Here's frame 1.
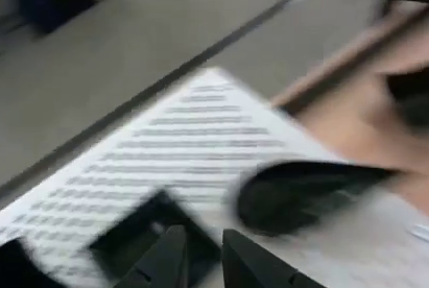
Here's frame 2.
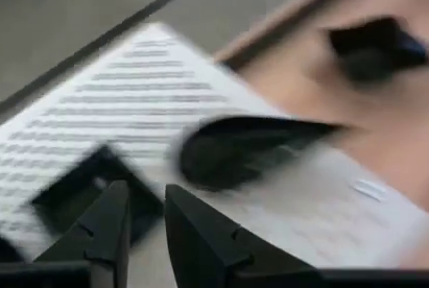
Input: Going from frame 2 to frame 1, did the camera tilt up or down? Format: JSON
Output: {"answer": "up"}
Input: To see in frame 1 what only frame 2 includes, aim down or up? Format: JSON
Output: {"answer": "down"}
